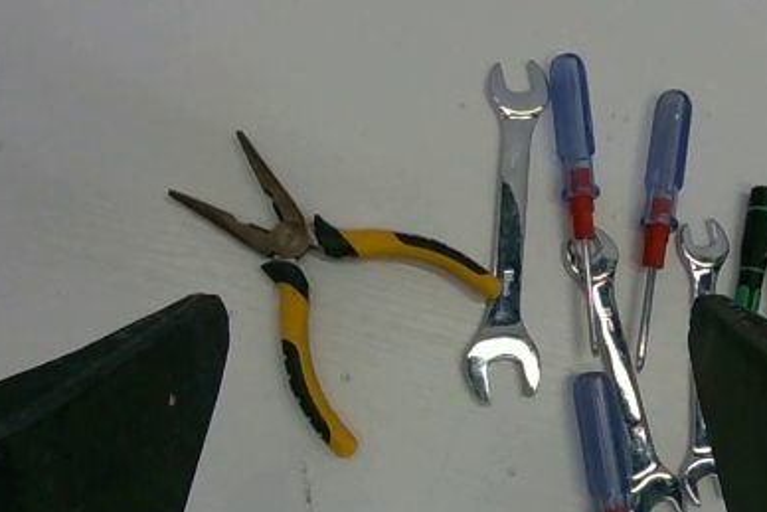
Which way along the image's horizontal axis does the stored screwdriver seen at (671, 121) need to go to meet the wrench seen at (505, 339)? Reply with left or right.
Left
To place the blue screwdriver seen at (605, 451) at the pliers seen at (285, 244), which direction across the image would it travel, left or right?
Left
Which way does the pliers seen at (285, 244) have to go in the picture to reach the wrench seen at (505, 339)? Up or down?
Down
